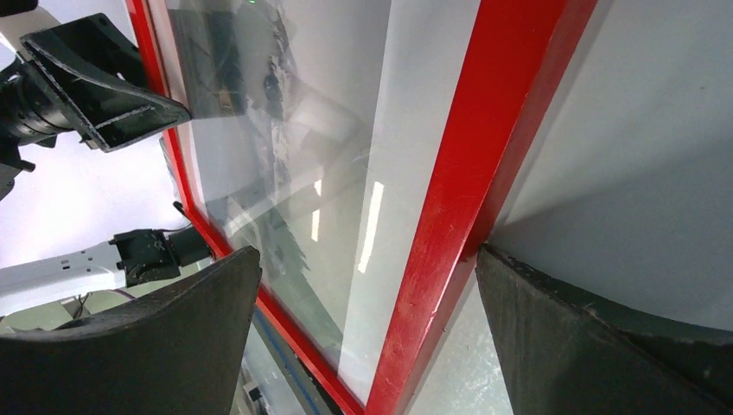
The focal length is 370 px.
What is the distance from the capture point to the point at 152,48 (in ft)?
1.076

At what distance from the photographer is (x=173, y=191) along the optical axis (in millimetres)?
940

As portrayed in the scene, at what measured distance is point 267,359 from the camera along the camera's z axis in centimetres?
66.9

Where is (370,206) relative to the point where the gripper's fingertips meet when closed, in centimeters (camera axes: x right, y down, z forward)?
(0.1, -1.9, 4.2)

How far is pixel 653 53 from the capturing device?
0.081 m

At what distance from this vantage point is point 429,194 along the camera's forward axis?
0.141 m

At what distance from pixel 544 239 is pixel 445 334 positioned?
0.089 meters

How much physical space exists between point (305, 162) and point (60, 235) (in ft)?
2.925

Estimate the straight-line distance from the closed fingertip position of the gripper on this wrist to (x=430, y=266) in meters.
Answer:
0.028

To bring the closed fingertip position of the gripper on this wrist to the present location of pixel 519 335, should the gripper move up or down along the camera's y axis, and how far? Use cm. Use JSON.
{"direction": "down", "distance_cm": 1.9}

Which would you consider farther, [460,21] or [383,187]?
[383,187]

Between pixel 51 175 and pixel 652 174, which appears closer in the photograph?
pixel 652 174

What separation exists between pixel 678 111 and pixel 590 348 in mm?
55

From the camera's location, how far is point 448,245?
0.144 m

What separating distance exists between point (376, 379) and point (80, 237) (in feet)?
2.997

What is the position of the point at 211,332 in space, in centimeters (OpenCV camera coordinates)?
(-4.4, 3.4, 10.3)

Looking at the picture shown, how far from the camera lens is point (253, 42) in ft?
0.711

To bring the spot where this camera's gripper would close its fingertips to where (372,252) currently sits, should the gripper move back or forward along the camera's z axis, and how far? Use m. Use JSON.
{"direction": "forward", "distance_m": 0.058}

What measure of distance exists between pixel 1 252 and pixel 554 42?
106.3cm

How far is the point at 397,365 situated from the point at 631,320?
6.45 inches

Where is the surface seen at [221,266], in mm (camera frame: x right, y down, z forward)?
(-46, 18, 115)

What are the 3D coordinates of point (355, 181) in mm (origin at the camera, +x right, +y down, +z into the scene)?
(-7, -15, 193)

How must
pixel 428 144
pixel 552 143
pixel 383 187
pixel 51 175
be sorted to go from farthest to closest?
pixel 51 175 > pixel 383 187 > pixel 428 144 > pixel 552 143

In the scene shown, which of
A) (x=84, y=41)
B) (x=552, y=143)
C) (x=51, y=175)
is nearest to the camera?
(x=552, y=143)

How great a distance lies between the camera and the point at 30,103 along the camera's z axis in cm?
32.2

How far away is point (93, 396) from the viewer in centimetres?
6.1

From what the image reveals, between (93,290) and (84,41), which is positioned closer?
(84,41)
